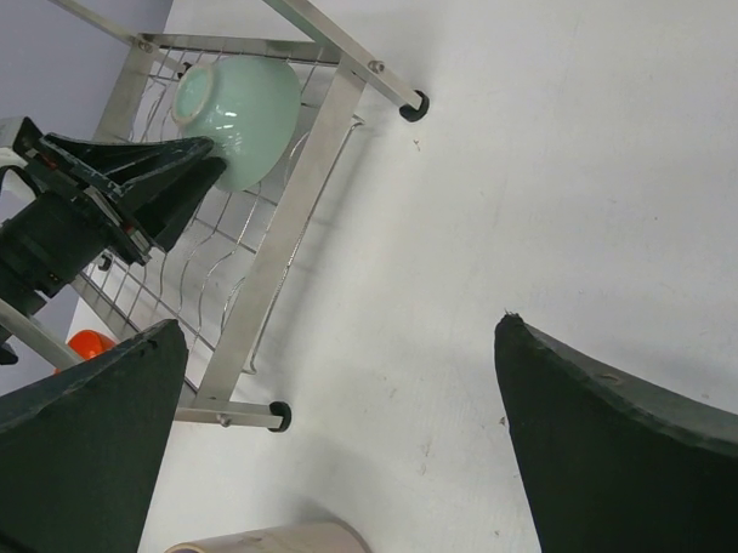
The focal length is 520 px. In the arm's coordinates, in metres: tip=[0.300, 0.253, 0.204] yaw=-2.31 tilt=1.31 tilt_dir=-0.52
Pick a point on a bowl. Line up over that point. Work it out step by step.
Bowl: at (237, 97)
Going straight down, the gripper lands at: (554, 383)
Error right in the picture: about -0.151 m
Error up in the picture: about 0.195 m
Picture right, in the arm's axes = (cos(yaw), sin(yaw)) = (cos(-2.31), sin(-2.31)) = (-0.674, -0.739)
Picture up, in the arm's axes = (-sin(yaw), cos(yaw)) = (0.739, -0.674)
Move = error right * picture right + error up * picture up = -0.151 * (-0.674, -0.739) + 0.195 * (0.739, -0.674) = (0.246, -0.020) m
Target = tip + move = (0.300, 0.253) + (0.246, -0.020) = (0.546, 0.233) m
Length of the move = sqrt(0.246^2 + (-0.020)^2) = 0.247 m
Lined up before the move (within 0.02 m)? 0.247 >= 0.02, so no
